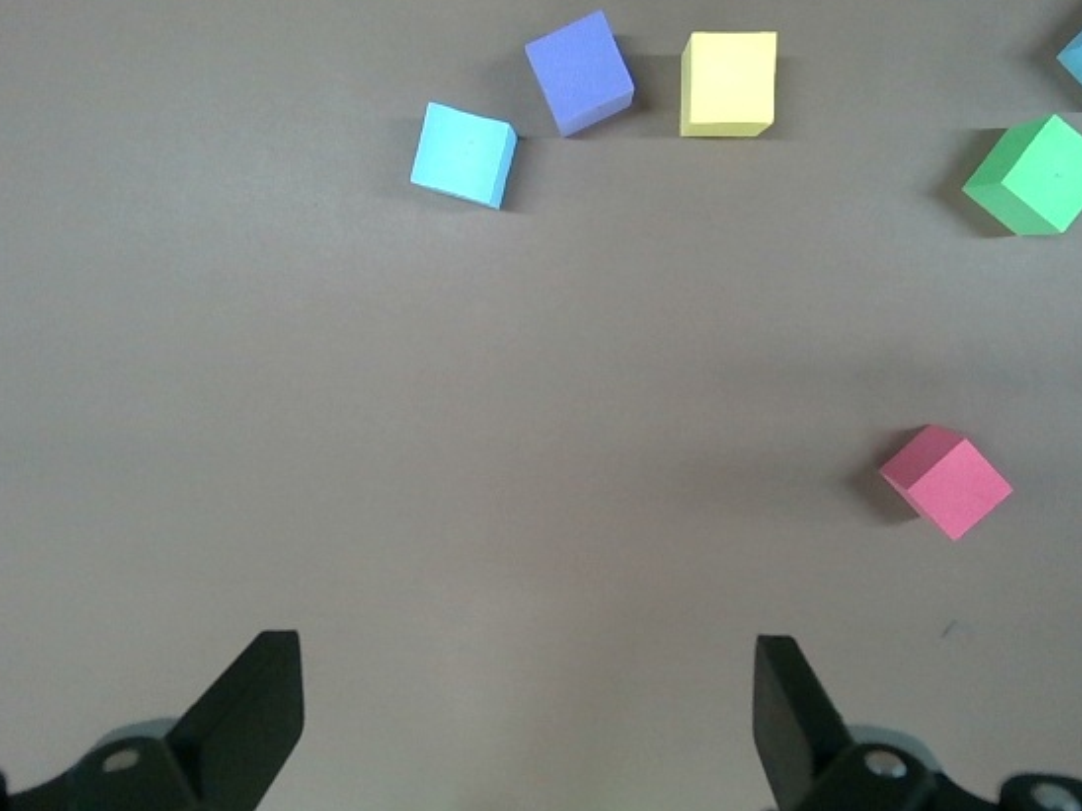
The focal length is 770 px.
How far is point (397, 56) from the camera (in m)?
0.603
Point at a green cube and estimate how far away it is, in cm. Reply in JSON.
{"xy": [1045, 172], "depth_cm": 55.1}
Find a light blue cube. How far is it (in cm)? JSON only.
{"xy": [464, 152], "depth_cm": 55.7}
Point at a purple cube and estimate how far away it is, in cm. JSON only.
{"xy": [579, 70], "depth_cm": 54.7}
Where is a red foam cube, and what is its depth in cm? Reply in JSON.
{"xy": [938, 470], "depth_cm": 59.1}
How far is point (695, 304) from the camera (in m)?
0.631
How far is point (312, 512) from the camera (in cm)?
66.3
